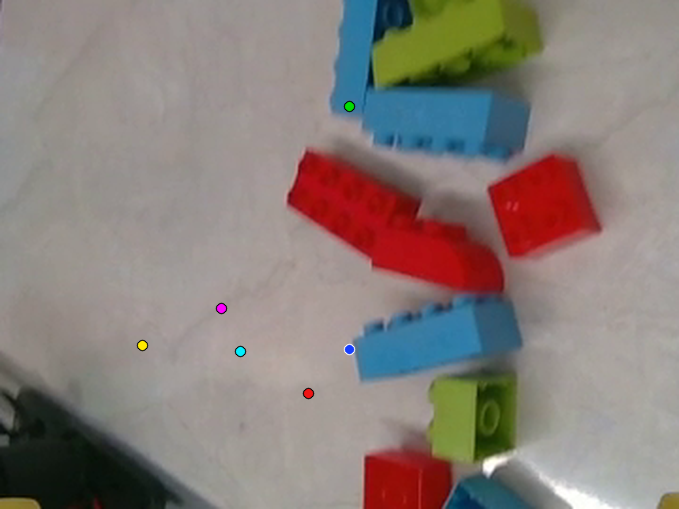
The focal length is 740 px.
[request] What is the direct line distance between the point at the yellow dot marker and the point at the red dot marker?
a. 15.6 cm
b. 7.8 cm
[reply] a
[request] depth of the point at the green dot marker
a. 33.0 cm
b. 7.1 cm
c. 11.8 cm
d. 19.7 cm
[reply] a
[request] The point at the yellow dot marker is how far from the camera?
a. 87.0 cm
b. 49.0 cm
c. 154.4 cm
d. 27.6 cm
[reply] b
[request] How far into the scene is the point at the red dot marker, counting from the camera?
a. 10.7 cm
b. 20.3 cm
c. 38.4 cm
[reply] c
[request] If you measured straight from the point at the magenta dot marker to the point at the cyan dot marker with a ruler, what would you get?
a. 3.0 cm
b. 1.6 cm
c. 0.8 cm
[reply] a
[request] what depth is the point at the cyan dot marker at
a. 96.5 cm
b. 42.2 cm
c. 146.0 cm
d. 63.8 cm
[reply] b
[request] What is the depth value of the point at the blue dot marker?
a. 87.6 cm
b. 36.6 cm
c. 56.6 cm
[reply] b
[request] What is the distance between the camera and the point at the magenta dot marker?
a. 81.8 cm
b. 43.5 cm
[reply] b
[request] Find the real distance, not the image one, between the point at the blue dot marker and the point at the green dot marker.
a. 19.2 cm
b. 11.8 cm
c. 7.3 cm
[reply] b
